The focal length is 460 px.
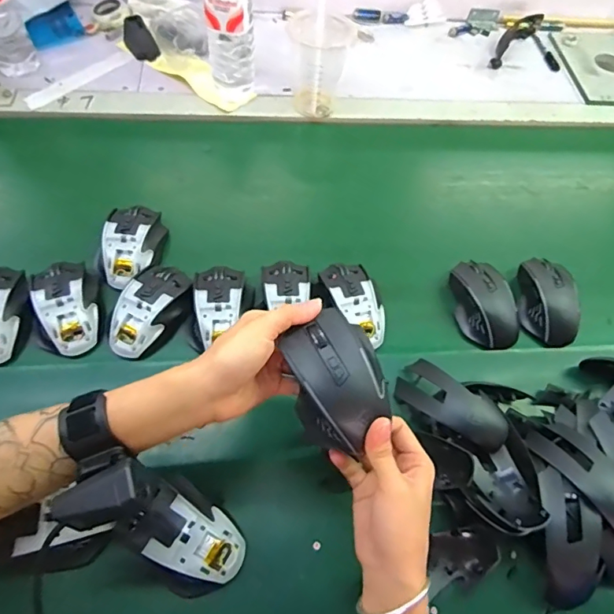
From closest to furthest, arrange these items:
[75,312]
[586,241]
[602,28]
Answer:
[75,312] < [586,241] < [602,28]

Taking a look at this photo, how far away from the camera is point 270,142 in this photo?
708 millimetres

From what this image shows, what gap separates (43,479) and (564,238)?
67.4cm

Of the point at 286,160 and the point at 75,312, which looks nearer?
the point at 75,312

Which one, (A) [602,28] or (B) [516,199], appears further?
(A) [602,28]

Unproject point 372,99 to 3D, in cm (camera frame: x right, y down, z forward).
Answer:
(10.9, -34.3, 76.4)

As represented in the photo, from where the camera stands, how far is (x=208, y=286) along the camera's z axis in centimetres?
53.4

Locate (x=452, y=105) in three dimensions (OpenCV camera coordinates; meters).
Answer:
(0.242, -0.337, 0.771)

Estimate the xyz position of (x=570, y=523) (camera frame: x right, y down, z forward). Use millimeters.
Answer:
(234, 192, 411)

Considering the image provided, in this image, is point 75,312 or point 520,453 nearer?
point 520,453

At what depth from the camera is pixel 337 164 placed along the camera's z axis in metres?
0.70

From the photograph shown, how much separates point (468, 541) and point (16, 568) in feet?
1.26

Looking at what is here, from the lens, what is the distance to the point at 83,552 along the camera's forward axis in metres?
0.40

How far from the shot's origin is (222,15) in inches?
24.45

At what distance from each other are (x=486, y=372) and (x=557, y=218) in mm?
290

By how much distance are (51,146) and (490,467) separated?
72.9 centimetres

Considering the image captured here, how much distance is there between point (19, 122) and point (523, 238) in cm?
75.7

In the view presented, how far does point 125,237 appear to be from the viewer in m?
0.56

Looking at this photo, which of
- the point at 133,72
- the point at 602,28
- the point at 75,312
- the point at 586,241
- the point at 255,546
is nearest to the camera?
the point at 255,546

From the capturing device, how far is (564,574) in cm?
40.5

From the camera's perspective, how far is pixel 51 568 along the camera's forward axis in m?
0.39

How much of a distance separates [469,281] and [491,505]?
25.9cm

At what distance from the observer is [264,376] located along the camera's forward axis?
1.265ft
